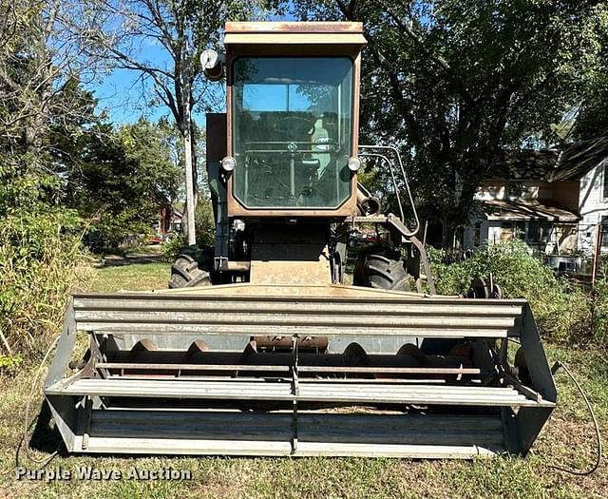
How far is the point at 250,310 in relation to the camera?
3400mm

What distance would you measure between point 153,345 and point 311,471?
1812 mm

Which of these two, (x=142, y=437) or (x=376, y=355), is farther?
(x=376, y=355)

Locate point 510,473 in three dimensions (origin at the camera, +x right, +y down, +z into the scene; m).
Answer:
(1.27, 1.38, 3.26)

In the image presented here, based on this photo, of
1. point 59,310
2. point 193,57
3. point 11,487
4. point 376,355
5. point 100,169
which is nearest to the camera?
point 11,487

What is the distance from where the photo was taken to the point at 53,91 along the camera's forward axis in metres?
9.40

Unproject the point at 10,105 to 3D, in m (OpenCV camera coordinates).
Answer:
(-4.50, -2.20, 8.13)

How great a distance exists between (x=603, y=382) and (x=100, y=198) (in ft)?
75.6

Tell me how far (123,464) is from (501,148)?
15580mm

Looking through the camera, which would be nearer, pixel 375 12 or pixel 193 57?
pixel 375 12

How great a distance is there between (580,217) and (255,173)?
79.4 feet

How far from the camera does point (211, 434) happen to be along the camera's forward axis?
11.4 ft

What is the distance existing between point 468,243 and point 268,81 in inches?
885

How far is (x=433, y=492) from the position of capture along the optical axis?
3113mm

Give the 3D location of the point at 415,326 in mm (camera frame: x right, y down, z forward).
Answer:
(717, 494, 3400)

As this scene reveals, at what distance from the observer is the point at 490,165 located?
52.7 feet

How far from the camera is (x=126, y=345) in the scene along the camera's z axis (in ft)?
14.2

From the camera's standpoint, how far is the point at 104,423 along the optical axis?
349 centimetres

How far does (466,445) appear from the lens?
11.4 ft

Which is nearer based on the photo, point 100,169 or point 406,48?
point 406,48

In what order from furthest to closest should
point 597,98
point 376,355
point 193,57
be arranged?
1. point 193,57
2. point 597,98
3. point 376,355

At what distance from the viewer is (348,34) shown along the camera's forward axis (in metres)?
4.30

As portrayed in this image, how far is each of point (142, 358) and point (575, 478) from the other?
312cm
